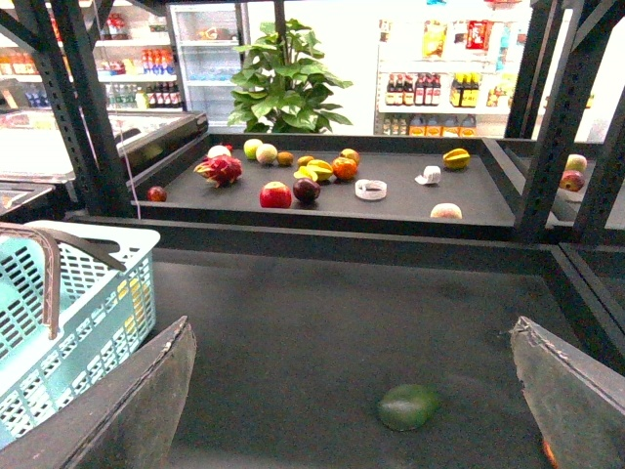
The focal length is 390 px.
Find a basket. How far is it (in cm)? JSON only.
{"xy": [96, 308], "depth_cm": 51.6}
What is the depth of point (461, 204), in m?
1.131
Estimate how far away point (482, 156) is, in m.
1.408
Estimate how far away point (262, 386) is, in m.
0.616
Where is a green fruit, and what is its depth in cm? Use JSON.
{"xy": [408, 405], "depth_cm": 53.7}
